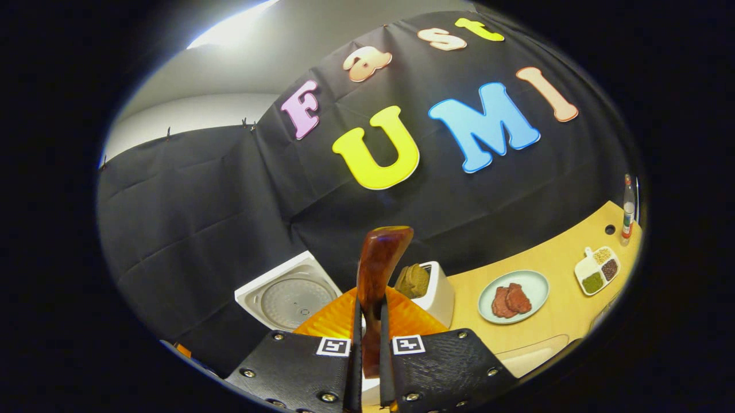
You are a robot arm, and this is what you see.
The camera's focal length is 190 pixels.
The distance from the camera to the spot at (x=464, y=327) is 34.9 cm.
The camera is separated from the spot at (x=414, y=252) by 71.4 cm.
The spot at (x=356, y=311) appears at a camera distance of 9.1 cm.
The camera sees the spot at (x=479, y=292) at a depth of 44.4 cm.
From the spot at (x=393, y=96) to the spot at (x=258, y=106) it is 238.0 cm.
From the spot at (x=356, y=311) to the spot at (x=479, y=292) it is 54.8 cm.
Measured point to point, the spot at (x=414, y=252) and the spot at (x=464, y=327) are 40.6 cm apart.
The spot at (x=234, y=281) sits 81.0 cm from the camera.
